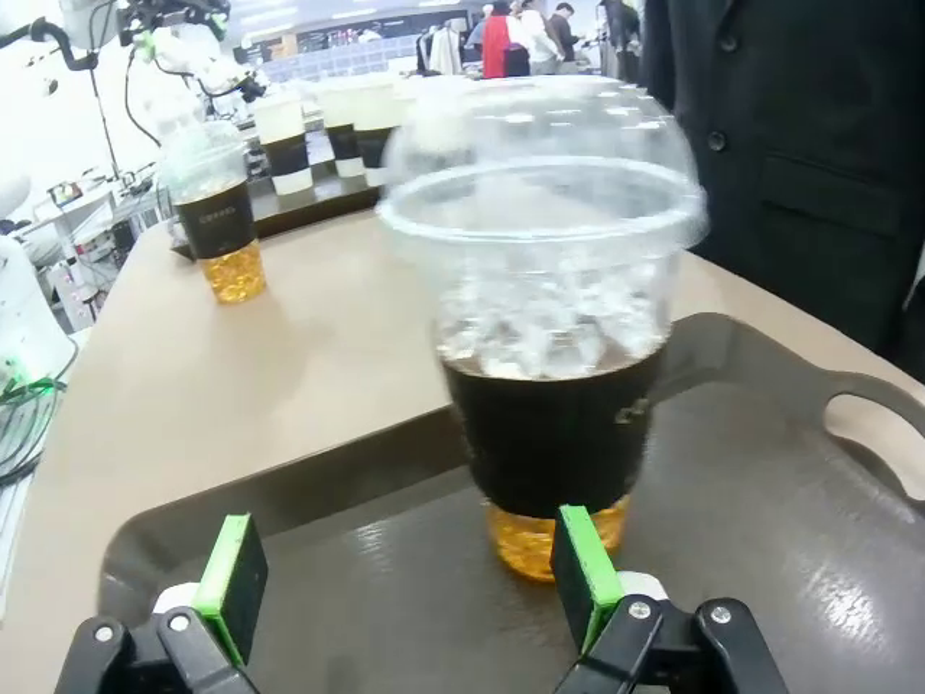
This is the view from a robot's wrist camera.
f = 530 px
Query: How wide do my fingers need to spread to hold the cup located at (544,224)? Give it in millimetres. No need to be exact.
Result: 71
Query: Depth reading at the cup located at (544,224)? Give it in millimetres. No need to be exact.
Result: 114
